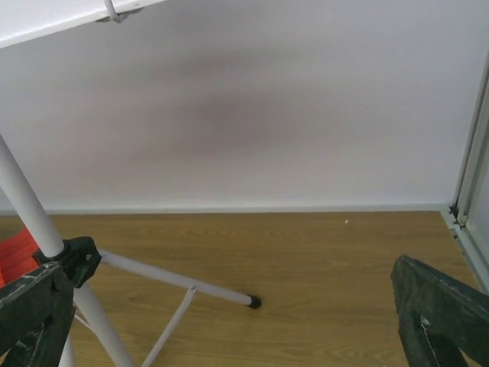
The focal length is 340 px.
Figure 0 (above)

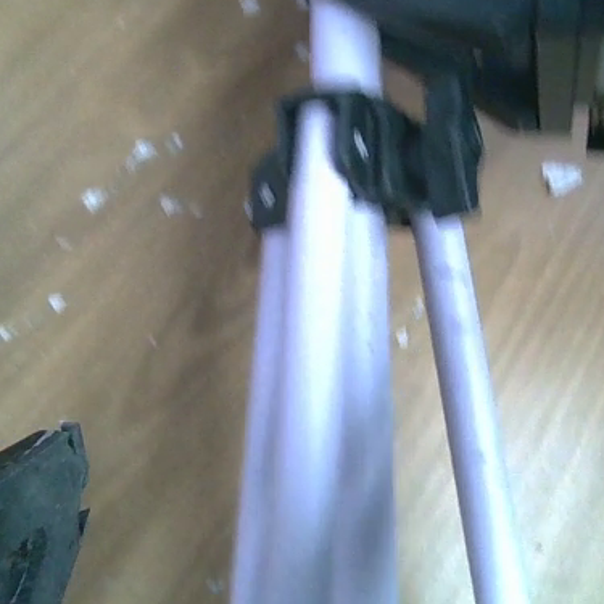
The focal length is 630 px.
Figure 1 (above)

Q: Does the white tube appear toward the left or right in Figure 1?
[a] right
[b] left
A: a
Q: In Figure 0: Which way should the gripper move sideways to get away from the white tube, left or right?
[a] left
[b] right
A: b
